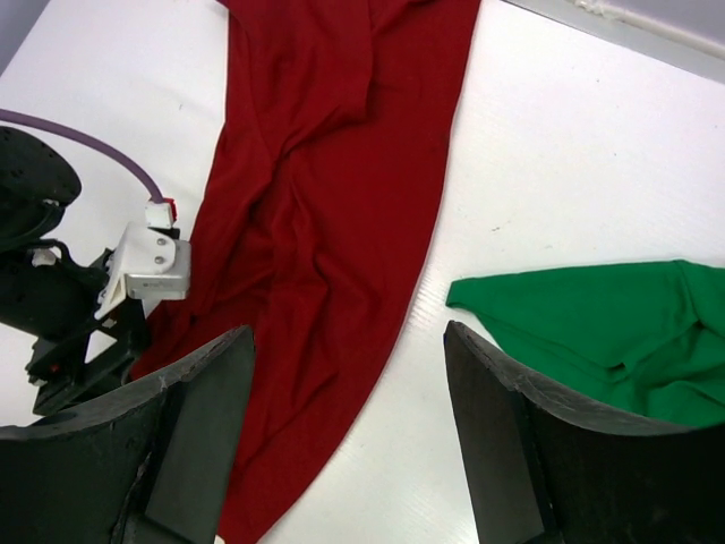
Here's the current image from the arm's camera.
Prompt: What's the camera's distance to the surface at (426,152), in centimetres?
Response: ~40.1 cm.

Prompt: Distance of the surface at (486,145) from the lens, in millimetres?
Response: ~394 mm.

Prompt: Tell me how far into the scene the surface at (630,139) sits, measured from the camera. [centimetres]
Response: ~36.3 cm.

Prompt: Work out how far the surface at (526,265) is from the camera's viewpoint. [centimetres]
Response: ~36.9 cm.

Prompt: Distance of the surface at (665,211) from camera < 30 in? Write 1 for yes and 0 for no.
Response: 1

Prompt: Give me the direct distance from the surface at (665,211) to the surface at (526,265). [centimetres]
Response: ~11.3 cm.

